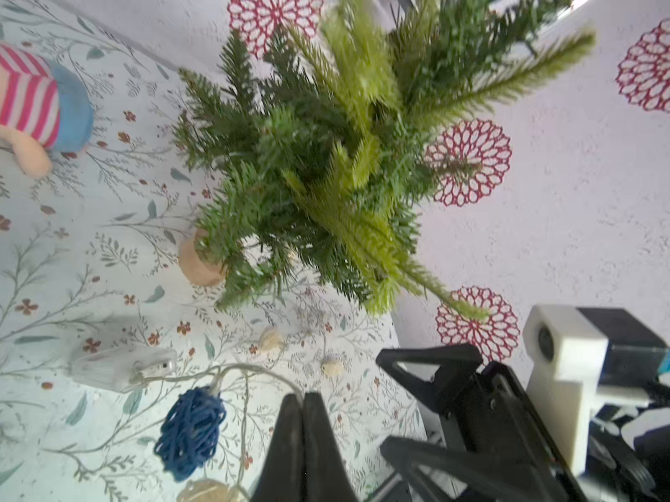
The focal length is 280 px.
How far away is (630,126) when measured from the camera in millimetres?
577

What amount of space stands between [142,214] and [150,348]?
0.157m

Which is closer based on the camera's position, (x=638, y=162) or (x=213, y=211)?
(x=213, y=211)

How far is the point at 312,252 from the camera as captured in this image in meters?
0.307

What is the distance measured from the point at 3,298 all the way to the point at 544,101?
3.049ft

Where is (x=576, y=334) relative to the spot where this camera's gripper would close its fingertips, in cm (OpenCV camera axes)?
(12.7, -1.1, 5.6)

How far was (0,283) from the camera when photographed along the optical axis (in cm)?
21.9

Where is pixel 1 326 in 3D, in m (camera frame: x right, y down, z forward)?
(-0.283, 0.060, 0.212)

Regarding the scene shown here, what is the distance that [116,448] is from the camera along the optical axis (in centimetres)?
24.2

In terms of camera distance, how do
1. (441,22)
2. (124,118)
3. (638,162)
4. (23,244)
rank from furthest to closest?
(638,162), (124,118), (23,244), (441,22)

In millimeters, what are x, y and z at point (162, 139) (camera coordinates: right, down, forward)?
(-260, -157, 399)

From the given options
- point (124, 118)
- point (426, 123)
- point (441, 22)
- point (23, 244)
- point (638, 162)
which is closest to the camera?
point (441, 22)

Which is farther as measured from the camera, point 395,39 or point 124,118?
point 124,118

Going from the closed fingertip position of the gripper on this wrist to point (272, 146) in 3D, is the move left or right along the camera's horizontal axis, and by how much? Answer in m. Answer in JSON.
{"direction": "left", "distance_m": 0.032}

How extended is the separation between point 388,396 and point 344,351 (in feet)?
0.472

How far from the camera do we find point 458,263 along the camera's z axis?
743 millimetres

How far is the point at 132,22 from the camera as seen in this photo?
0.427 meters

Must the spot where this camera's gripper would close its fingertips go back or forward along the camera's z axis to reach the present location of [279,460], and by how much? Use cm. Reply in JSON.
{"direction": "back", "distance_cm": 3.1}

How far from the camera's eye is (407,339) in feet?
2.657

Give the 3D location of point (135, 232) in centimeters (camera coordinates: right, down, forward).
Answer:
(-24.5, -2.2, 32.3)

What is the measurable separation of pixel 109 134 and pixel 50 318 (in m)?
0.229

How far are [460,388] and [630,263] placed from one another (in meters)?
0.566

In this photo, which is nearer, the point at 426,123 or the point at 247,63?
the point at 426,123

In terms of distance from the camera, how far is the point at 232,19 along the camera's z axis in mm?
469

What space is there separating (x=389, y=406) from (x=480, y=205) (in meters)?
0.488

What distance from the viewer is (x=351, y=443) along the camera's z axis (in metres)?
0.463

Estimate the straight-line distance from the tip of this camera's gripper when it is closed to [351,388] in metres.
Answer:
0.450
